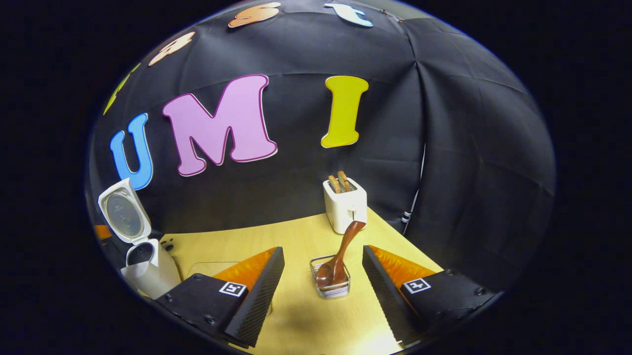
Taking depth into account, the white toaster seen at column 345, row 209 and the brown wooden spoon seen at column 346, row 242 are 7.3 inches apart.
Taking depth into account, point column 214, row 161 and the wooden table seen at column 296, row 236 are 16.0 inches apart.
Taking depth into account, point column 258, row 158 and point column 205, row 124 are 8.4 inches apart.
Taking depth into account, point column 379, row 244 and point column 368, row 216 are 6.7 inches apart.
Taking depth into account, point column 320, row 148 and point column 344, row 225 are 12.2 inches apart.
The wooden table seen at column 296, row 236 appears at a camera distance of 21.4 inches.
When the brown wooden spoon seen at column 346, row 242 and the white toaster seen at column 345, row 209 are compared by distance to the camera, the closer is the brown wooden spoon.
